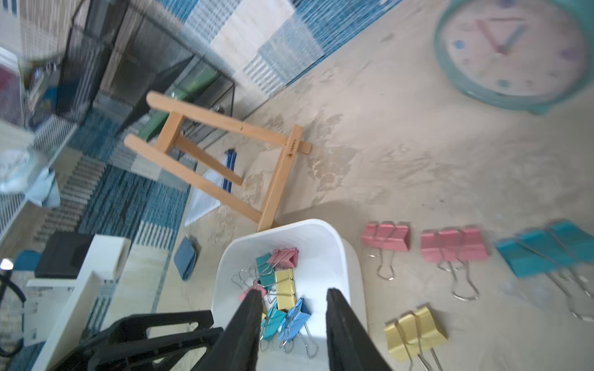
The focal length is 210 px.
Please estimate how far the pink clip seen at (461,244) lies ahead of the gripper tips along its pointing axis. [cm] 9.2 centimeters
How far laterally do the gripper fingers have to travel to be aligned with the pink clip seen at (461,244)? [cm] right by 15.9 centimeters
What about the yellow clip seen at (285,283), within 10 centimeters of the jaw tips? no
